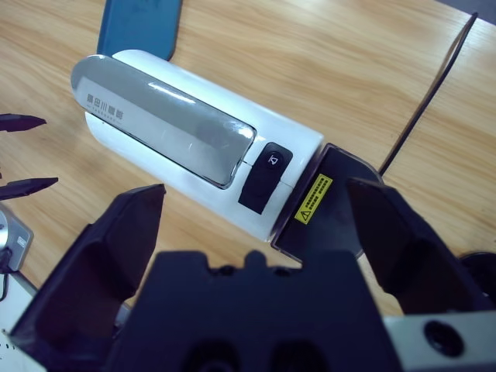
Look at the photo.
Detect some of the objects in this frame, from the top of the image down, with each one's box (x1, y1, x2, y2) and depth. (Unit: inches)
1. blue phone case: [97, 0, 181, 60], 17.2 in
2. white coffee machine: [71, 50, 323, 240], 6.2 in

